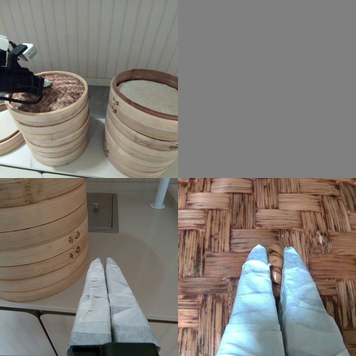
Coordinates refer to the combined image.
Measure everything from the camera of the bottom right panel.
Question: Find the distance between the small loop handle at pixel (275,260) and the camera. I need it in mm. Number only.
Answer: 139

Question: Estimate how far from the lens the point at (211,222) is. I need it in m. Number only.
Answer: 0.154

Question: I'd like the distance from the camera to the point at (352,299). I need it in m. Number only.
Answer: 0.140

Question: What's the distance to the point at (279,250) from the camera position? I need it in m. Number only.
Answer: 0.143

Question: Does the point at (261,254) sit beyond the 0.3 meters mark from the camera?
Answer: No.

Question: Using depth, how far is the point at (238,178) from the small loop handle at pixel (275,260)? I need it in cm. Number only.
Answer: 6.4

